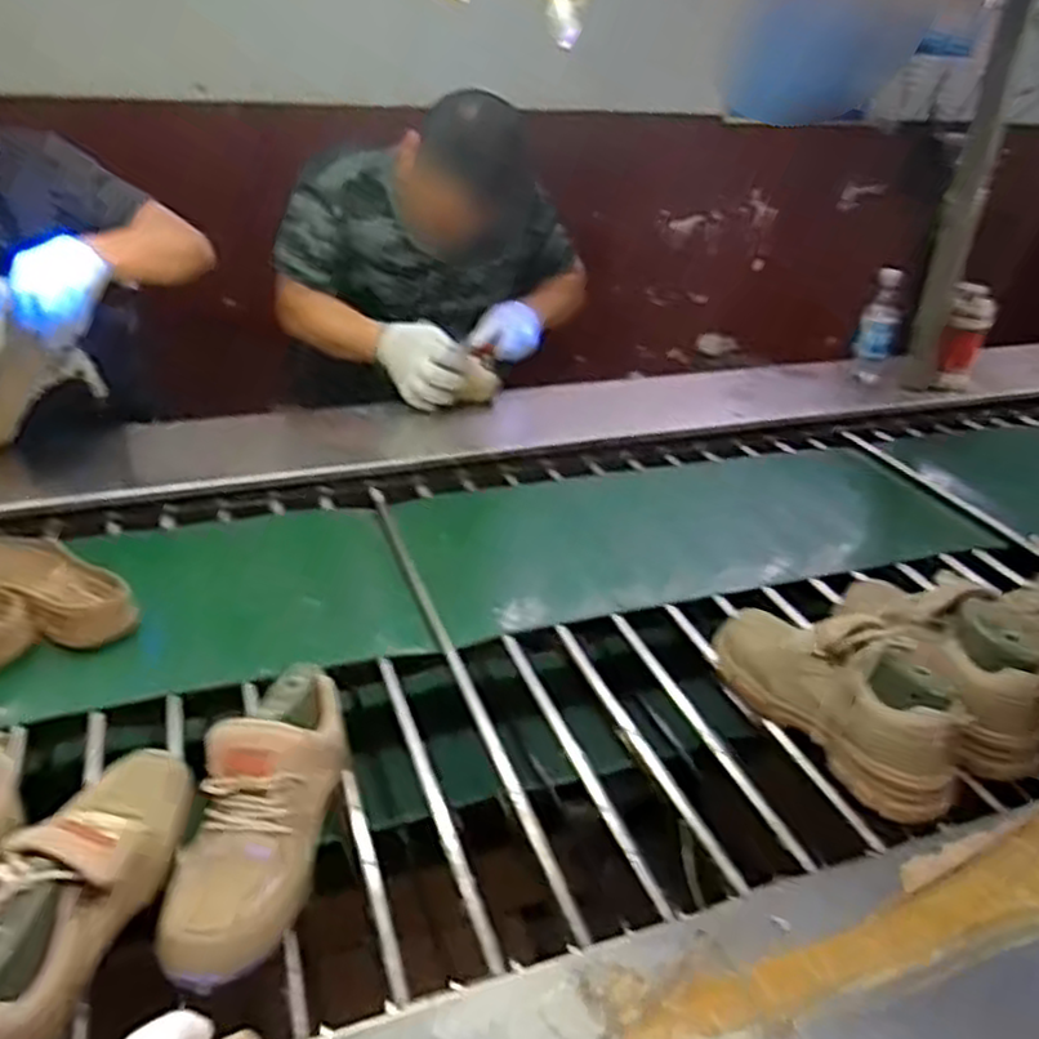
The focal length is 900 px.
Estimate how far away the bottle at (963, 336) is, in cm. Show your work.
Edge pixels: (981, 284), (949, 390)
Actual size across the line of sight ≈ 20.2 cm
Size in the image = √((981 − 949)² + (390 − 284)²) = 111 px
Distance from the camera = focal length × actual size ÷ size in the image = 900 × 20.2 ÷ 111 = 163.8 cm
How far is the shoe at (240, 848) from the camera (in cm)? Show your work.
Edge pixels: (303, 665), (202, 993)
Actual size across the line of sight ≈ 26.1 cm
Size in the image = √((303 − 202)² + (993 − 665)²) = 343 px
Distance from the camera = focal length × actual size ÷ size in the image = 900 × 26.1 ÷ 343 = 68.5 cm
